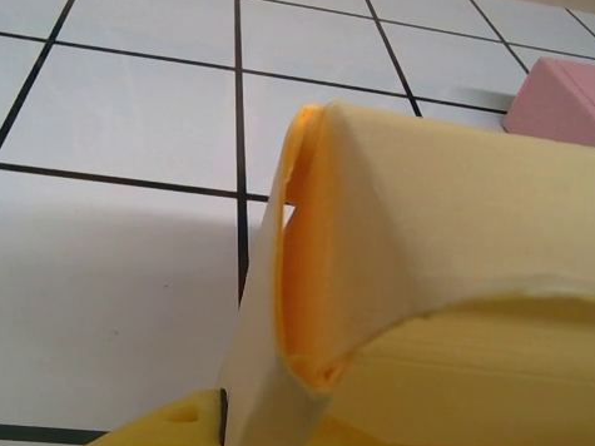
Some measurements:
Input: After mirroring the image left-to-right, is the yellow paper box @ <440, 296> on the right or left side?
Output: left
Input: With the camera turning rightward, would whatever is at the centre of the current view leave the shot earlier or later than the pink paper box @ <568, 102>?
Output: earlier
